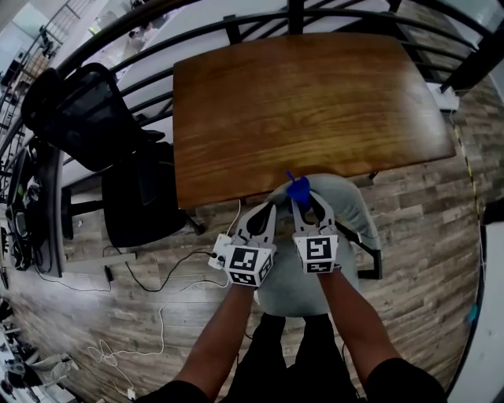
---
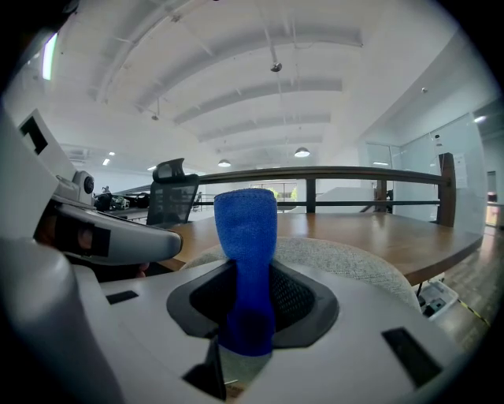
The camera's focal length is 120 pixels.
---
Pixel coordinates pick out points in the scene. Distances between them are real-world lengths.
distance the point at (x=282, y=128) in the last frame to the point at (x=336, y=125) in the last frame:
1.89 metres.
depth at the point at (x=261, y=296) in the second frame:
0.09 metres.
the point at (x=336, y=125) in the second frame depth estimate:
3.05 metres.
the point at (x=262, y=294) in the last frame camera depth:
0.09 metres.
